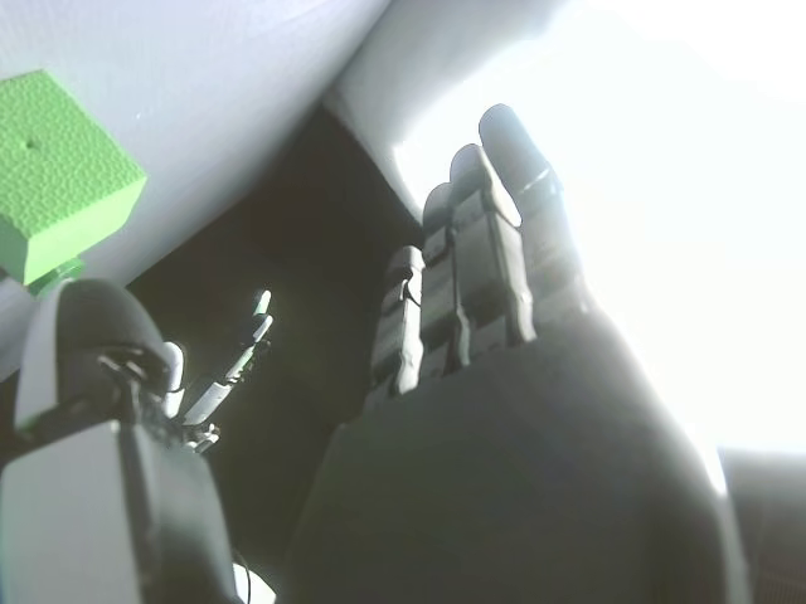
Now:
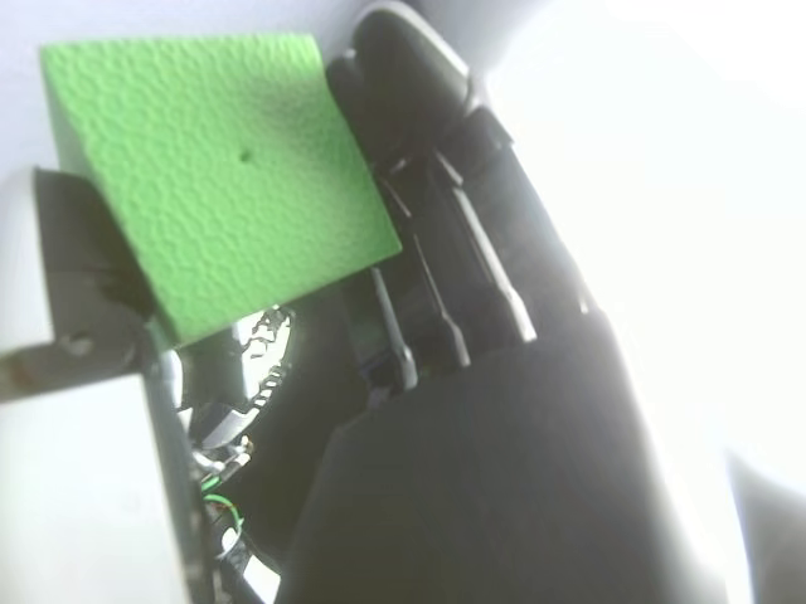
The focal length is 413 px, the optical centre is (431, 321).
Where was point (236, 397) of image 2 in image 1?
[215, 373]
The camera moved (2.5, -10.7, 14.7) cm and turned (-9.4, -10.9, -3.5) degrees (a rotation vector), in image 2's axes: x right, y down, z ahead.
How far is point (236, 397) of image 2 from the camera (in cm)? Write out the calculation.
Same point in image 1: (215, 373)
Lens distortion: small
Corrected for the turn = (215, 373) rotated by (9.4, 10.9, 3.5) degrees = (307, 294)
Parallax in y = 294 - 397 = -103 px
Pixels from centre = 294 - 321 = -27 px
Depth = (focal length · move down - pixels from centre · move ahead) / parallax = (413 · (-10.7) - (-27) · 14.7) / (-103) = (-4419.1 - (-396.9)) / (-103) = -4022.2 / (-103) = 39.1 cm
